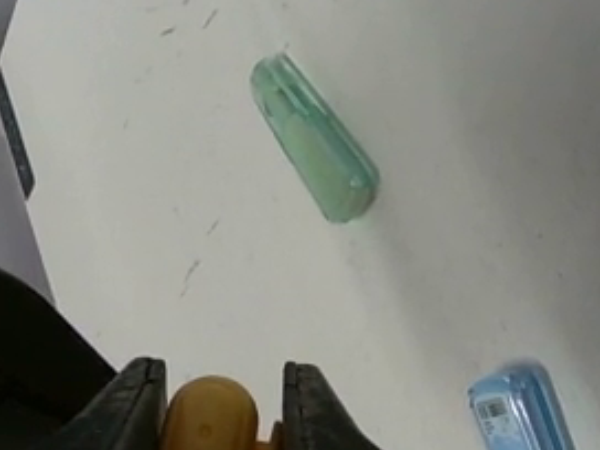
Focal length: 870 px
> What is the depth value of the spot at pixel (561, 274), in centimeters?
about 27.7 cm
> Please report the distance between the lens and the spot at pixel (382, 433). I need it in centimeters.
about 35.8 cm
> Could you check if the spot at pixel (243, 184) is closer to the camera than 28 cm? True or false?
false
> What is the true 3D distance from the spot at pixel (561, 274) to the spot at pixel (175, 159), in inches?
about 10.0 in
